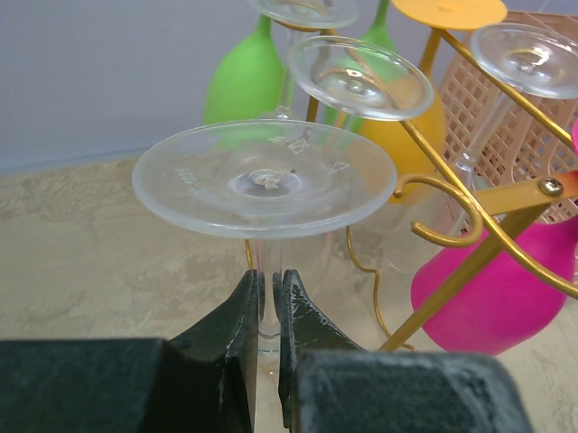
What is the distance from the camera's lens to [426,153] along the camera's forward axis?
0.152 metres

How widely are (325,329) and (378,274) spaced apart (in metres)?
0.434

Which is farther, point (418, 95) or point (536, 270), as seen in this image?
point (418, 95)

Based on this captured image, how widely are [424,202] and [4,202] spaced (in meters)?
0.537

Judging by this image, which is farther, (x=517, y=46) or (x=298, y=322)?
(x=517, y=46)

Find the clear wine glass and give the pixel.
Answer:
[264, 176]

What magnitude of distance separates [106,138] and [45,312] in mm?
289

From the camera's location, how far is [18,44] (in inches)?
16.73

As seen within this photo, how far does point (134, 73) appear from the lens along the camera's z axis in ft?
1.659

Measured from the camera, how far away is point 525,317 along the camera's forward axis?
0.209 metres

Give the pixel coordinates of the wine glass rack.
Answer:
(470, 268)

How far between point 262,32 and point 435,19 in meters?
0.138

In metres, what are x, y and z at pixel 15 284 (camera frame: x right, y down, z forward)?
(-0.326, 0.076, 0.407)

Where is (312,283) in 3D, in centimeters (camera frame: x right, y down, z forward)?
(2.6, 8.6, 47.4)

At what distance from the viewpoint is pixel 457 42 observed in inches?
8.46

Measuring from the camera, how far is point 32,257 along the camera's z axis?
431 millimetres

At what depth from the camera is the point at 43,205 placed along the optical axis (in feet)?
1.579

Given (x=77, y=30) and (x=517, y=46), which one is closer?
(x=517, y=46)

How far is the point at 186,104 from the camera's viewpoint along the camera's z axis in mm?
576
